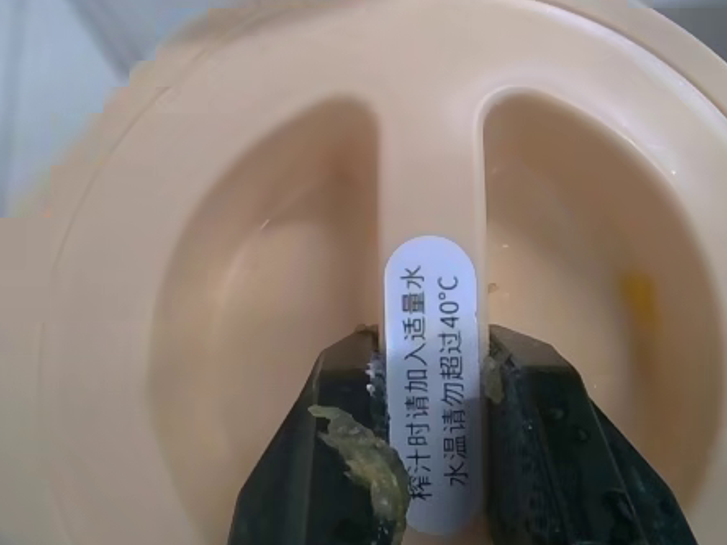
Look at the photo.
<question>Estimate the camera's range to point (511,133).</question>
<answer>112 millimeters</answer>
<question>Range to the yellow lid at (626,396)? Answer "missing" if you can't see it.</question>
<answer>111 millimeters</answer>
